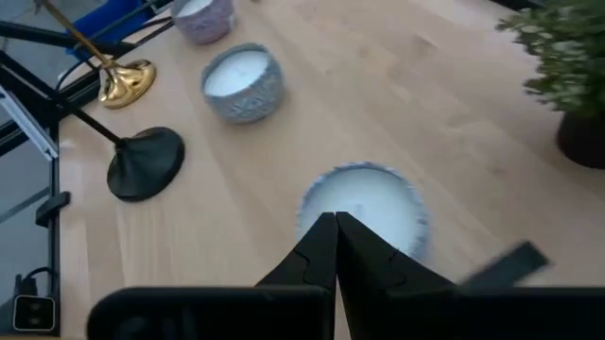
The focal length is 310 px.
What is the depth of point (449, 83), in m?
0.387
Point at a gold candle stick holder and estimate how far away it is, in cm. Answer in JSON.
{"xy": [129, 79], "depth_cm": 31.1}
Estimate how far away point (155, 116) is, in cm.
28.4
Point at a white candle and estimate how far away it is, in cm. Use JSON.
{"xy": [240, 69], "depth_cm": 23.3}
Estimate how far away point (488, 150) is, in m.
0.328
